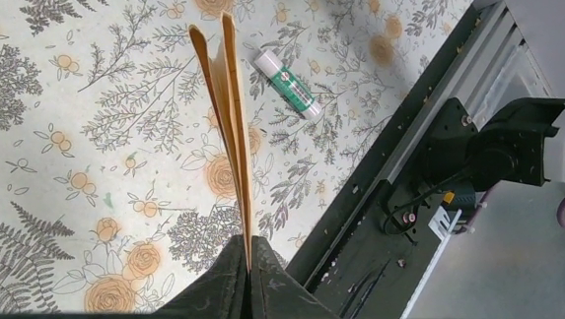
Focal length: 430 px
the surface at (301, 45) distance from lens: 460 millimetres
the surface at (222, 294) depth from viewpoint: 88 millimetres
the surface at (560, 81) camera depth: 731 millimetres
depth reading for the surface at (476, 61): 631 millimetres
